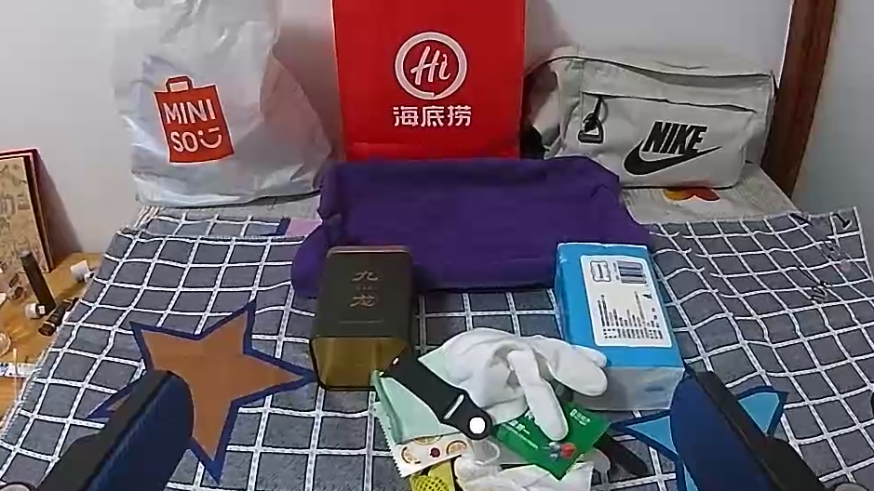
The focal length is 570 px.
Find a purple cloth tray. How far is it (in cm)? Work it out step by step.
Pixel: (480, 223)
Edges: (314, 229), (631, 216)
Apparent size = √((631 − 314)² + (229 − 216)²) = 317 px
Physical size ≈ 34.8 cm
Distance = focal length × physical size / apparent size = 570 × 34.8 / 317 = 62.6 cm
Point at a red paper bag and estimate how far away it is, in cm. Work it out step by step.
Pixel: (429, 38)
Edges: (334, 18), (524, 15)
Apparent size = √((524 − 334)² + (18 − 15)²) = 190 px
Physical size ≈ 22.4 cm
Distance = focal length × physical size / apparent size = 570 × 22.4 / 190 = 67.2 cm
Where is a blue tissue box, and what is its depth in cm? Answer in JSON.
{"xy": [610, 303], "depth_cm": 45.5}
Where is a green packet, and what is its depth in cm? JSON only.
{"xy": [522, 437], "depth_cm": 36.0}
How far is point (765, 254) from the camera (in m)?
0.606
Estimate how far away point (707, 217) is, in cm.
67.9
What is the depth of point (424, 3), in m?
0.628
